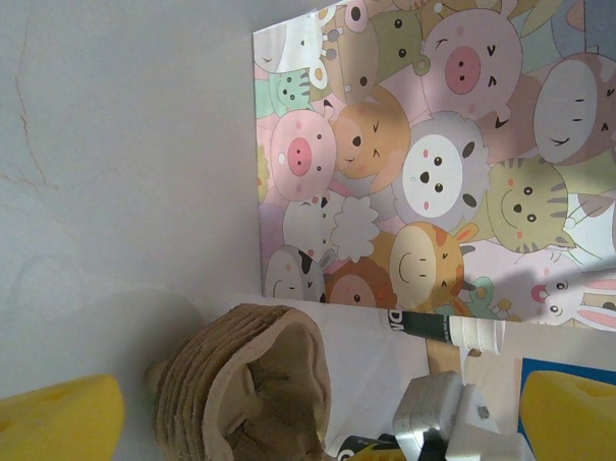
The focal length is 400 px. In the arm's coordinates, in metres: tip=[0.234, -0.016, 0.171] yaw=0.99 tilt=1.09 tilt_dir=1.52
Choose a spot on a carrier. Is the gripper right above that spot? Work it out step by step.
Carrier: at (247, 397)
Going straight down, the gripper lands at: (17, 328)
Gap right in the picture ≈ 0.118 m
Gap up in the picture ≈ -0.061 m
Picture right, in the arm's axes = (cos(yaw), sin(yaw)) = (cos(0.99), sin(0.99)) = (0.549, 0.836)
Picture up, in the arm's axes = (-sin(yaw), cos(yaw)) = (-0.836, 0.549)
Move = gap right × picture right + gap up × picture up = 0.118 × (0.549, 0.836) + (-0.061) × (-0.836, 0.549) = (0.116, 0.065) m
New position = tip + move = (0.234, -0.016) + (0.116, 0.065) = (0.350, 0.049) m
Distance to move = √(0.116² + 0.065²) = 0.133 m
Lined up (within 0.02 m)? 0.133 ≥ 0.02, so no
